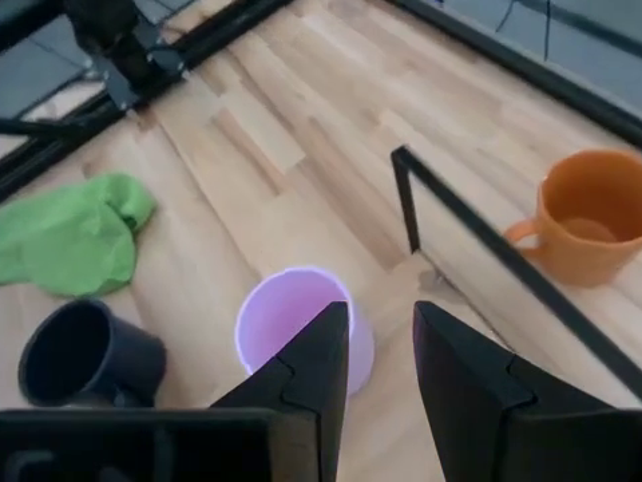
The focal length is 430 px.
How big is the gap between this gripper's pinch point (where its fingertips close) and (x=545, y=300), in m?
0.134

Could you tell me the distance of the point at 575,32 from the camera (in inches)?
67.50

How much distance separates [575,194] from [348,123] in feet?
0.966

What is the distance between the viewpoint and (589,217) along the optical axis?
0.390 m

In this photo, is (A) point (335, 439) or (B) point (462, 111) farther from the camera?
(B) point (462, 111)

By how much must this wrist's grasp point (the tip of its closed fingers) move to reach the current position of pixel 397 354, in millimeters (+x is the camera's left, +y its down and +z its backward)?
(-48, 75, -248)

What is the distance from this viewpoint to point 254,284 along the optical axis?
1.582 feet

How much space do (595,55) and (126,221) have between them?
72.08 inches

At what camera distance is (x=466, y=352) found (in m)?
0.076

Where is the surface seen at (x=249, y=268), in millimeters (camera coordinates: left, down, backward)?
(80, 31, -496)

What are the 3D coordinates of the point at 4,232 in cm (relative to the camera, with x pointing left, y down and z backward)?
(45.0, -1.2, -63.8)

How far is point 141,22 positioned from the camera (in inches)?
26.73

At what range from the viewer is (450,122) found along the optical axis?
514mm

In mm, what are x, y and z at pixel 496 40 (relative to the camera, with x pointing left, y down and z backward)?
(-224, -255, -538)

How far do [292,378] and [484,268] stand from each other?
0.380 meters

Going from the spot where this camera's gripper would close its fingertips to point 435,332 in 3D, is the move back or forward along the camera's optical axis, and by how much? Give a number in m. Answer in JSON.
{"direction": "back", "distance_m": 0.019}

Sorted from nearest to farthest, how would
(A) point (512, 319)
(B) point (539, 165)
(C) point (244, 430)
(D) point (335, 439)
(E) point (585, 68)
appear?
(C) point (244, 430) < (D) point (335, 439) < (A) point (512, 319) < (B) point (539, 165) < (E) point (585, 68)

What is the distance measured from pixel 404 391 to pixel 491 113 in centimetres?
34.3

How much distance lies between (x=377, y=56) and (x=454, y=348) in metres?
0.608

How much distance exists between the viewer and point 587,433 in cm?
4.3

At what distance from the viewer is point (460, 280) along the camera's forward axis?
0.411 m

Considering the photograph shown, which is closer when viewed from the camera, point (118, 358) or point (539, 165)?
point (118, 358)

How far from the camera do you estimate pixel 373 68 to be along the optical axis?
60.4 centimetres

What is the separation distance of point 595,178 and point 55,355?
52.6cm

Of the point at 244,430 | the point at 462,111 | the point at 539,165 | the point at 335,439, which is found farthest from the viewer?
the point at 462,111

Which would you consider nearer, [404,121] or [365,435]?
[365,435]

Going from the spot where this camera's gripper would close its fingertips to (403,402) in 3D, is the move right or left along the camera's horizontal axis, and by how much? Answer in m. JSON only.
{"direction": "right", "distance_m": 0.048}
